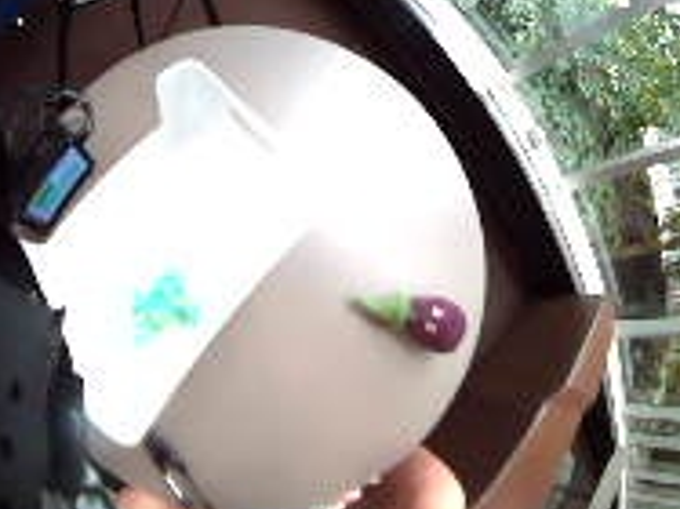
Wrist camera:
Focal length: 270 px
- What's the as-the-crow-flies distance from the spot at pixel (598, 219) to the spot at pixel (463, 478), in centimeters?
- 160.7 centimeters
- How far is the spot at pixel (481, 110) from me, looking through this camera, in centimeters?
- 109.2 centimeters
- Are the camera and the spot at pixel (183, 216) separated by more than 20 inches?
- nope
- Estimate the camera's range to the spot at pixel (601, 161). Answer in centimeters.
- 98.5 centimeters
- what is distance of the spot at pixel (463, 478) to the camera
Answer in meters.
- 0.642 meters
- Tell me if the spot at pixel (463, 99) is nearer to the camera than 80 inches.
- yep
